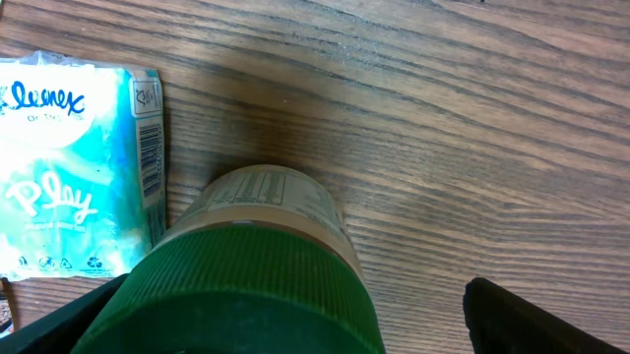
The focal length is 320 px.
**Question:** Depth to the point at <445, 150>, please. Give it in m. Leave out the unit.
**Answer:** 0.135

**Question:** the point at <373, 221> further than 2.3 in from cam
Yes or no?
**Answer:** Yes

